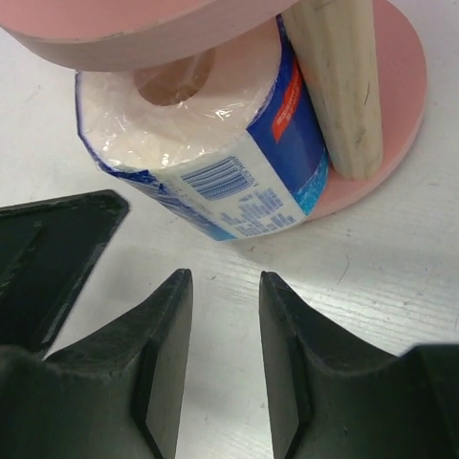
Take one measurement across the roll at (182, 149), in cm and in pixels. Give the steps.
Actual span ≈ 9.5 cm
Endpoints: (104, 171), (314, 115)
Span in the image = √((314 - 104)² + (171 - 115)²) = 217 px
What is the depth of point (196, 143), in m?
0.16
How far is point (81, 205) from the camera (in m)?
0.17
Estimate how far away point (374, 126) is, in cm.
19.8
